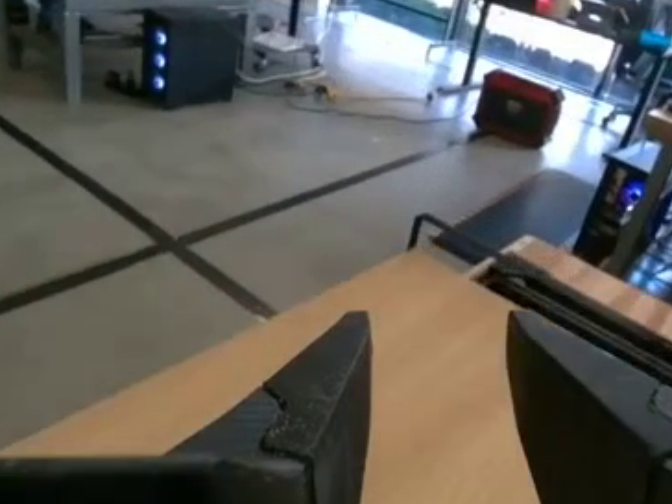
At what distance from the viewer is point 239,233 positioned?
233.4 cm

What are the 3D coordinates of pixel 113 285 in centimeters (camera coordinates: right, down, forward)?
(-69.3, 10.3, 193.6)

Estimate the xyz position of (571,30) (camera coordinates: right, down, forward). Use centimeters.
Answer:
(182.7, -172.1, 444.4)

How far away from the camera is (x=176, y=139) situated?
9.884ft

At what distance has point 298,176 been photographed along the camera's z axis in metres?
2.874

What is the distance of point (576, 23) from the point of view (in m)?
4.049

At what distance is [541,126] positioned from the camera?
12.118 ft

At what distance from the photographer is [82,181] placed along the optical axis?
2.480 meters

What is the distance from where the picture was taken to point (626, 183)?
2496mm

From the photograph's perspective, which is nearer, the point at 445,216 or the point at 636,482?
the point at 636,482

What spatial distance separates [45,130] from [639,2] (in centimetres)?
377.0

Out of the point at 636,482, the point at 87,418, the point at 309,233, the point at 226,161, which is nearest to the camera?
the point at 636,482

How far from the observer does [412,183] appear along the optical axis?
3.008m

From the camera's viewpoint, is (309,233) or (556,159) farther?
(556,159)

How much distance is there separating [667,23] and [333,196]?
9.470 feet

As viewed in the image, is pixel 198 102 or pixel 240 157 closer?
pixel 240 157

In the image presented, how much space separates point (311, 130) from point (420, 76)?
1.608 metres

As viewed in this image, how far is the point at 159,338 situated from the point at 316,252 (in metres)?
0.738

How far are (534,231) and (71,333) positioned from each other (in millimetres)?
1998

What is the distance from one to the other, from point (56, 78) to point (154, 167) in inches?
48.55

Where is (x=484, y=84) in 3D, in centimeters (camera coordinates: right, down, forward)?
(97.0, -109.6, 379.9)

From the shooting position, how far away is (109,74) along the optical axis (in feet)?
11.511

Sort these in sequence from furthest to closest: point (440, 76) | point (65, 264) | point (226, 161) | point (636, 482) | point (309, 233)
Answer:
point (440, 76) → point (226, 161) → point (309, 233) → point (65, 264) → point (636, 482)
